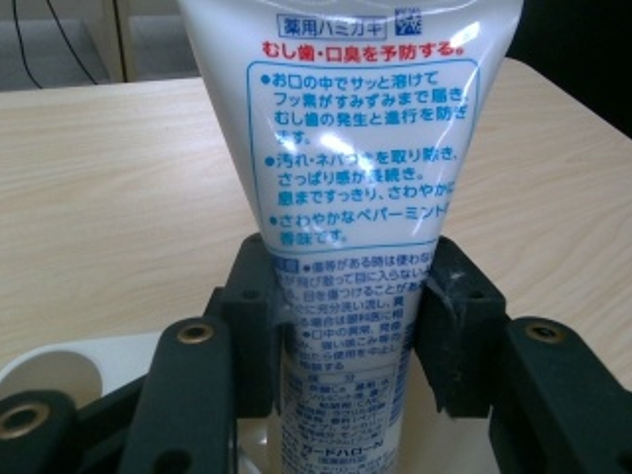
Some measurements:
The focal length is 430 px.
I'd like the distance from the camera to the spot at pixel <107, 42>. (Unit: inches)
51.1 inches
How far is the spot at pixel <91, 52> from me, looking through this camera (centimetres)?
129.4 centimetres
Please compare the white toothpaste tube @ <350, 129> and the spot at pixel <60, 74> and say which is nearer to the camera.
the white toothpaste tube @ <350, 129>
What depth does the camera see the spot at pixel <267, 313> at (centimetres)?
7.5 centimetres
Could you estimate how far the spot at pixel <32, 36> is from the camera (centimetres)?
117.0 centimetres
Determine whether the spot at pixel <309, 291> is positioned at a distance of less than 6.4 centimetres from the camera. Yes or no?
no
